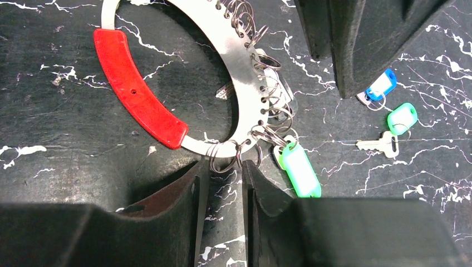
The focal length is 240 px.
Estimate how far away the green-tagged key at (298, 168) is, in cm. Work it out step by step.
Real size ≈ 1.9 cm
Edge pixels: (288, 175), (310, 162)
Size in pixels = sqrt((310 - 288)^2 + (175 - 162)^2) = 26 px
Distance = focal length * real size / size in pixels = 240 * 1.9 / 26 = 17.5 cm
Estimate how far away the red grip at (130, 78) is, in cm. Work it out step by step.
Real size ≈ 8.2 cm
Edge pixels: (96, 29), (177, 148)
Size in pixels = sqrt((177 - 96)^2 + (148 - 29)^2) = 144 px
Distance = focal length * real size / size in pixels = 240 * 8.2 / 144 = 13.7 cm
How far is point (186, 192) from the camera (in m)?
0.091
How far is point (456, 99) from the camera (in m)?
0.281
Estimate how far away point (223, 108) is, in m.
0.165
